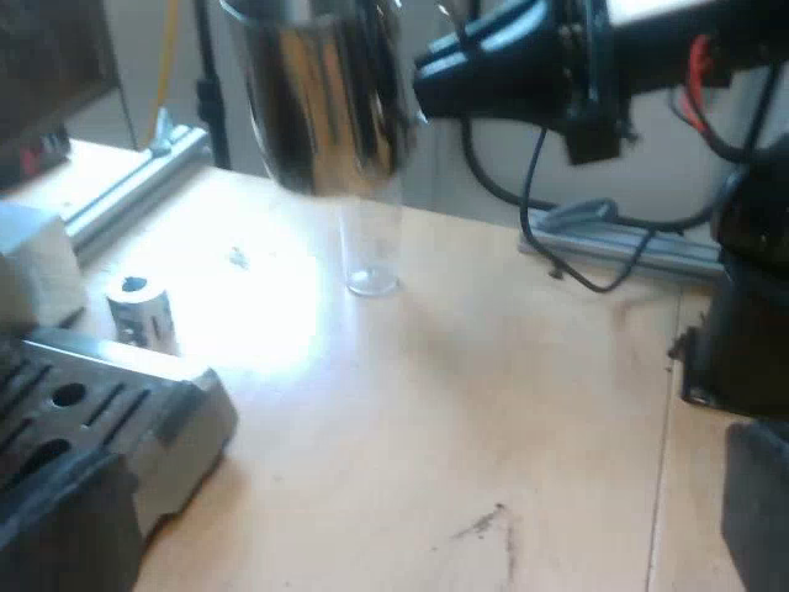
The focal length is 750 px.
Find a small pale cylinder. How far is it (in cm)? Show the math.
Location: (143, 307)
Opposite edges: (114, 322), (171, 312)
Span in pixels = √((171 − 114)² + (322 − 312)²) = 58 px
True span ≈ 3.8 cm
Distance = focal length × true span ÷ span in pixels = 750 × 3.8 ÷ 58 = 49.1 cm
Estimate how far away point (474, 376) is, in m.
0.516
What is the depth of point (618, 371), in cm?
52.3
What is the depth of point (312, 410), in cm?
48.8
